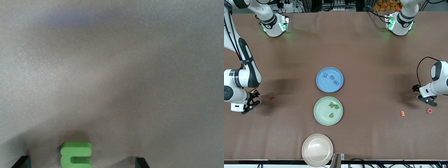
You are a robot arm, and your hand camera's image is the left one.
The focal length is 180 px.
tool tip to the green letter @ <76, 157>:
2.3 cm
